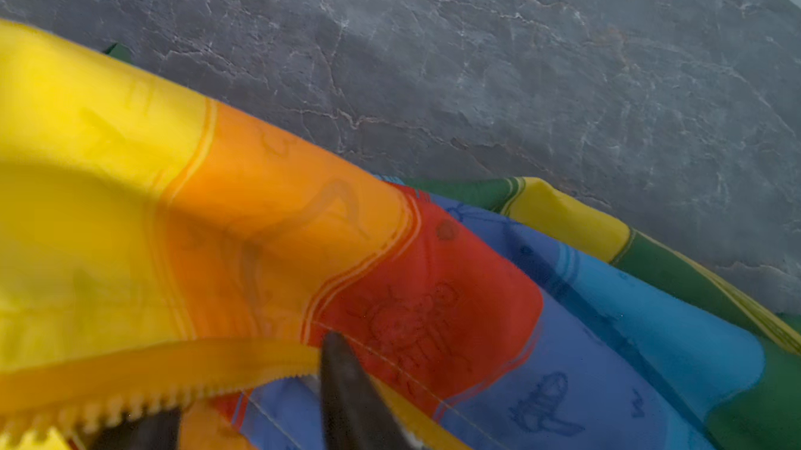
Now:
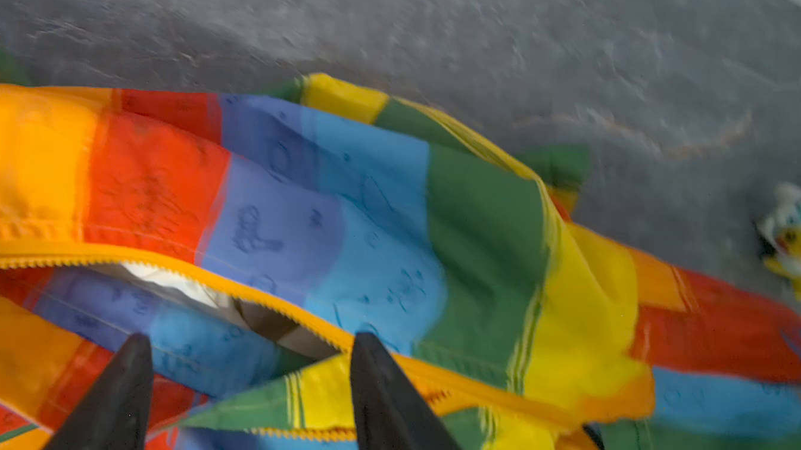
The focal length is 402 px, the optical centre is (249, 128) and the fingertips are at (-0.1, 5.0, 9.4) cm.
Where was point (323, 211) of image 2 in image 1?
[643, 395]
